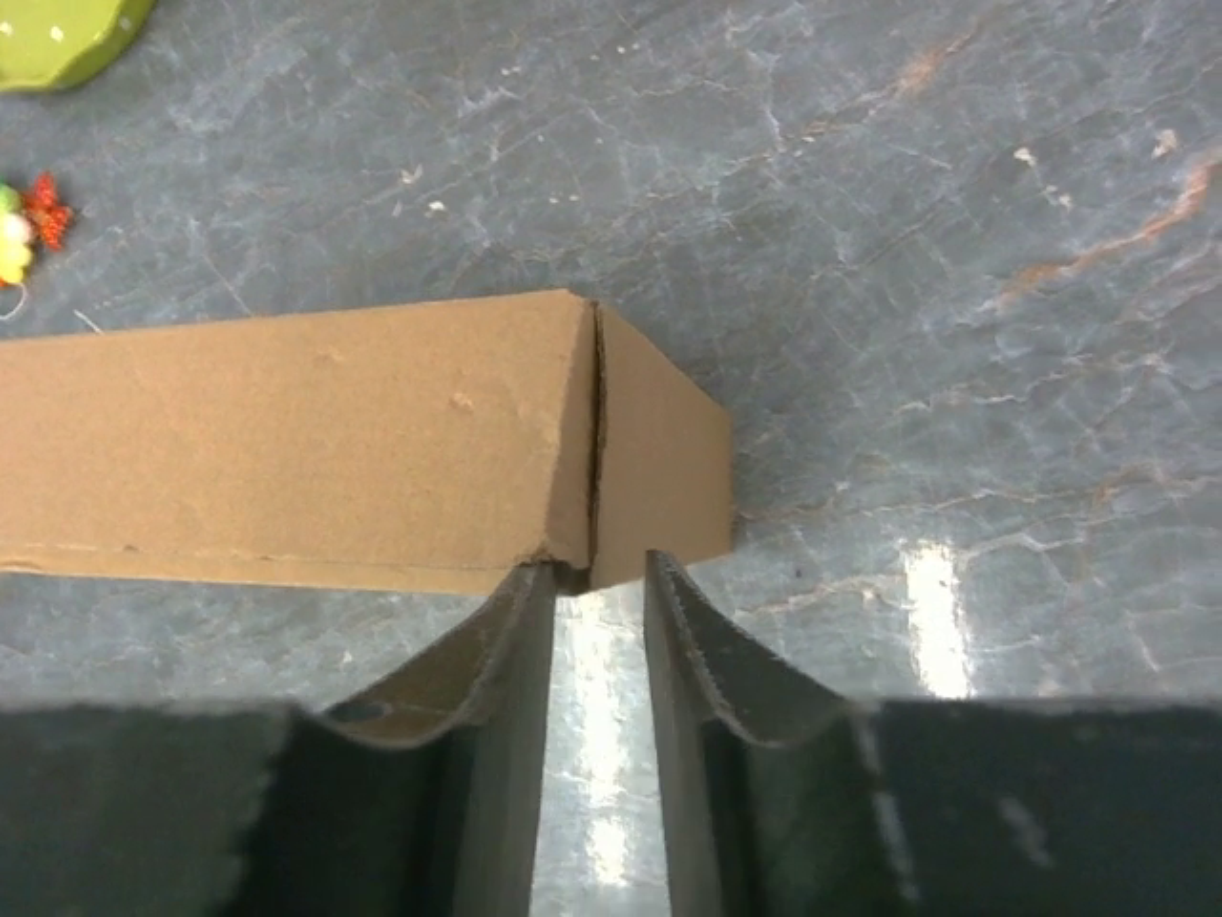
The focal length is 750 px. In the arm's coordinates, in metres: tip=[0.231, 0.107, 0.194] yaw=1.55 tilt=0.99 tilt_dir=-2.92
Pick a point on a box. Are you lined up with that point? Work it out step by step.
Box: pixel (430, 447)
Going straight down, the gripper lands at: (628, 560)
Offset right in the picture ≈ -0.035 m
Offset up in the picture ≈ 0.024 m
Picture right, in the arm's axes = (cos(yaw), sin(yaw)) = (cos(1.55), sin(1.55)) = (0.021, 1.000)
Picture up, in the arm's axes = (-sin(yaw), cos(yaw)) = (-1.000, 0.021)
Move = offset right × picture right + offset up × picture up = -0.035 × (0.021, 1.000) + 0.024 × (-1.000, 0.021) = (-0.025, -0.034) m
New position = tip + move = (0.231, 0.107) + (-0.025, -0.034) = (0.206, 0.073) m
Distance to move = √((-0.025)² + (-0.034)²) = 0.042 m
Lined up (within 0.02 m)? 0.042 ≥ 0.02, so no
